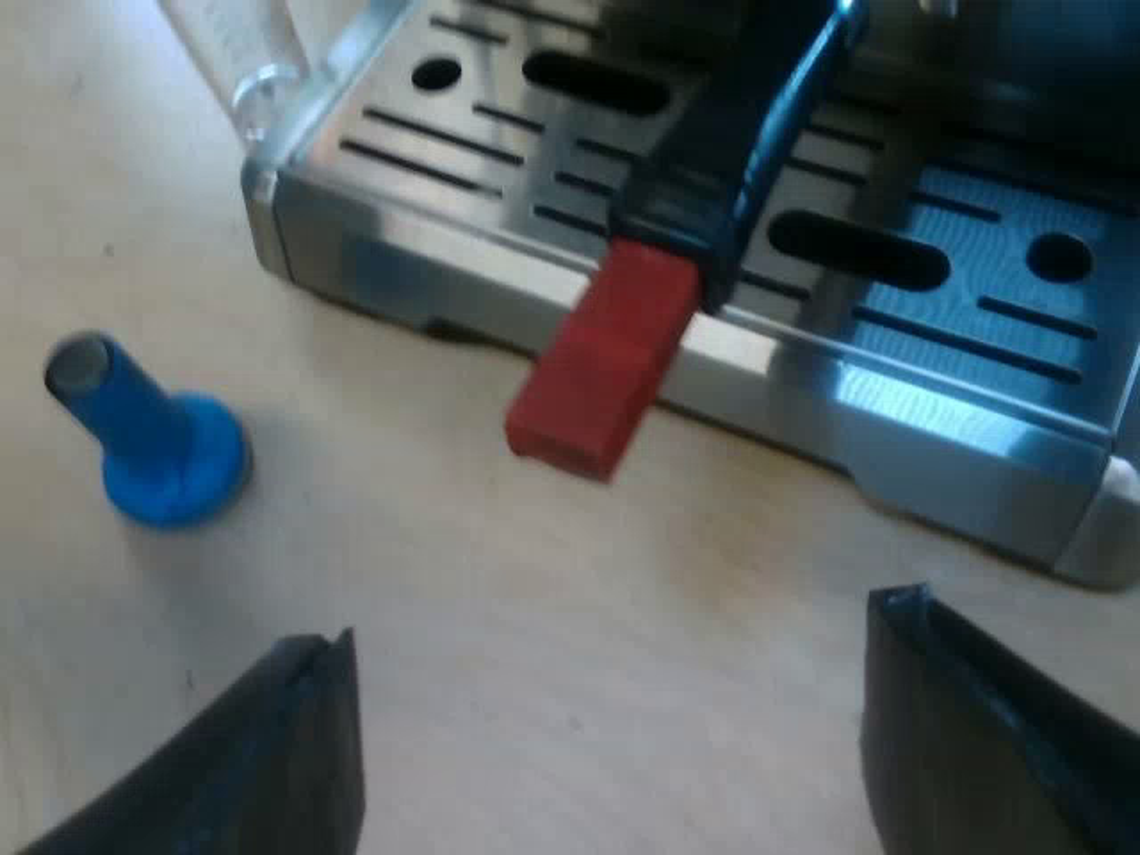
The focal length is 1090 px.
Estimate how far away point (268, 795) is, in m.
0.09
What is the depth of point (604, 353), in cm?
20.9
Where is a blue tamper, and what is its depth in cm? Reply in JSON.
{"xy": [157, 446], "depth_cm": 36.6}
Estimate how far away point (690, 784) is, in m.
0.32
